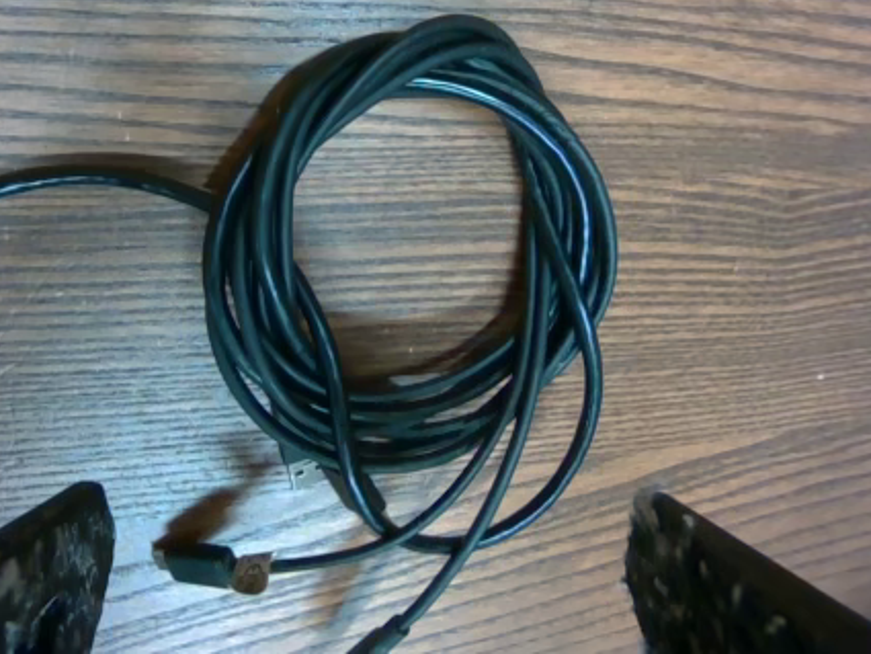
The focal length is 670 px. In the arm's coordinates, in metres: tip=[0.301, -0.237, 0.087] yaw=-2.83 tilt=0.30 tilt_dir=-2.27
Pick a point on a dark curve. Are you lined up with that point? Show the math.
Dark curve: at (386, 431)
Spot straight below the gripper: (300, 344)
Error right in the picture ≈ 0.023 m
Error up in the picture ≈ -0.029 m
Picture right, in the arm's axes = (cos(yaw), sin(yaw)) = (cos(-2.83), sin(-2.83)) = (-0.952, -0.307)
Picture up, in the arm's axes = (-sin(yaw), cos(yaw)) = (0.307, -0.952)
Move = error right × picture right + error up × picture up = 0.023 × (-0.952, -0.307) + (-0.029) × (0.307, -0.952) = (-0.031, 0.021) m
Target = tip + move = (0.301, -0.237) + (-0.031, 0.021) = (0.270, -0.216) m
Distance to move = √((-0.031)² + 0.021²) = 0.037 m
Lined up (within 0.02 m)? 0.037 ≥ 0.02, so no
